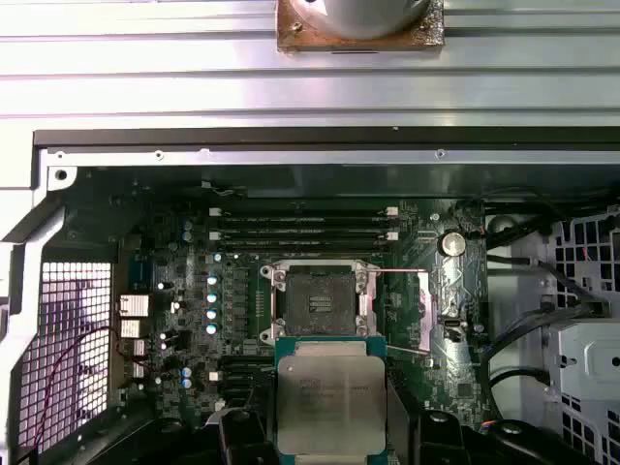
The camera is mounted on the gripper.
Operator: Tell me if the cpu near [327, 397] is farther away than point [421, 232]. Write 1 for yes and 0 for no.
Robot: 0
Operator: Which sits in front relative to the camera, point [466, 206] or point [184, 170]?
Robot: Point [184, 170].
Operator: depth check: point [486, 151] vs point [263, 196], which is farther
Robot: Point [263, 196].
